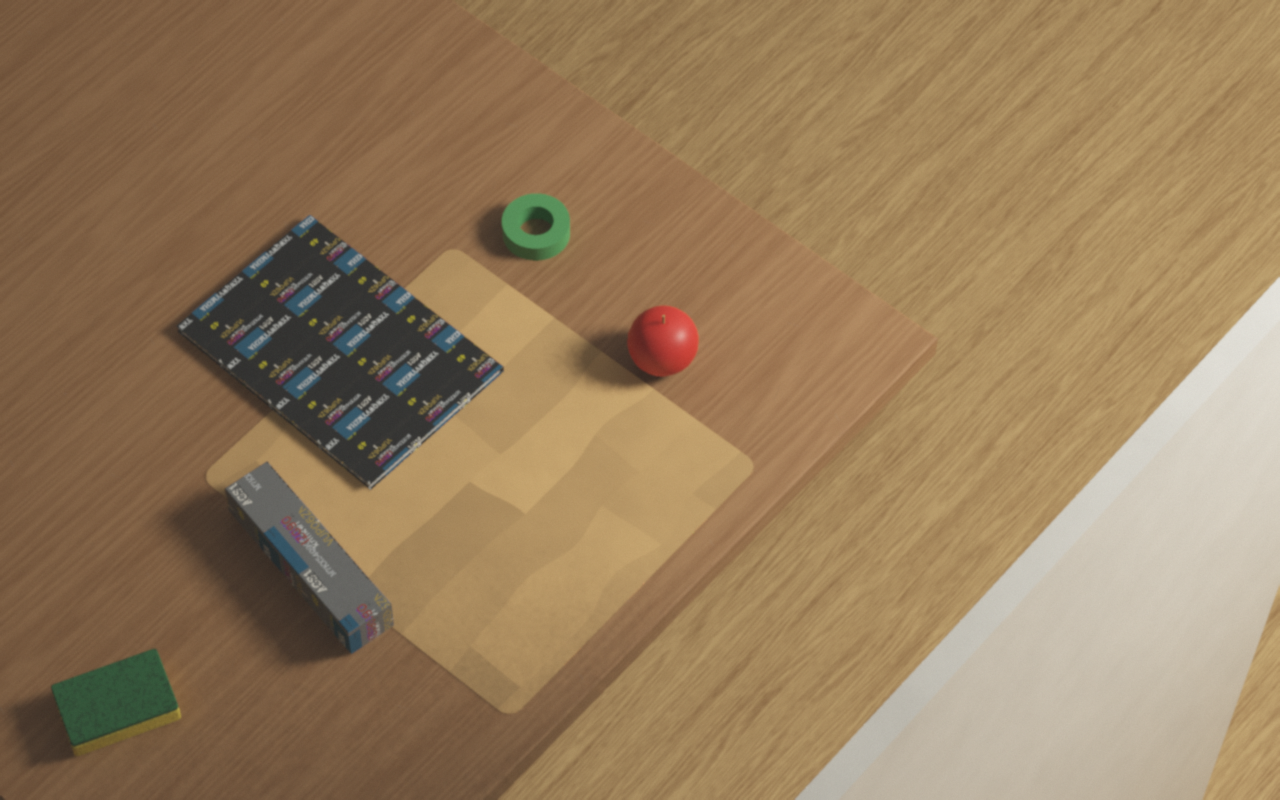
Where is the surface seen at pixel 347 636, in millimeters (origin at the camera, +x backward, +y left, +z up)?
(-2625, 239, -194)

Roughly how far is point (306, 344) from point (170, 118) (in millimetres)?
291

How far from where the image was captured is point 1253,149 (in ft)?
13.109

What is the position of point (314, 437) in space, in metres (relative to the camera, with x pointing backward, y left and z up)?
(-2.751, 0.279, -0.032)

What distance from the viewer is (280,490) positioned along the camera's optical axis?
2.689 metres

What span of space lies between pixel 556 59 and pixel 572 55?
21 mm

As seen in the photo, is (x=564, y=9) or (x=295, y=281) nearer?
(x=295, y=281)

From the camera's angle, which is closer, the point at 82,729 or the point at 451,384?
the point at 82,729

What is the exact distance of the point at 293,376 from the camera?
2.785 metres

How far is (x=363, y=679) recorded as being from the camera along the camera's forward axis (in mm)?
2637

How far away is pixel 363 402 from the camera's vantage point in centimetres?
277.1

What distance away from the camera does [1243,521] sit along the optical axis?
8.013 feet

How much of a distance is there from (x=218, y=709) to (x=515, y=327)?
0.444 meters

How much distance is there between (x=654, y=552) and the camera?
8.869 ft

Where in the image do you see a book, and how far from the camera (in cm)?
(340, 351), 279.9 cm

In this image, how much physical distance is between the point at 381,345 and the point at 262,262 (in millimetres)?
140

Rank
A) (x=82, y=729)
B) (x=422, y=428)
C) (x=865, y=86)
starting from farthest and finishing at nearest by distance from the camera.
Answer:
(x=865, y=86) > (x=422, y=428) > (x=82, y=729)

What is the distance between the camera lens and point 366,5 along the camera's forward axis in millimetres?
3022
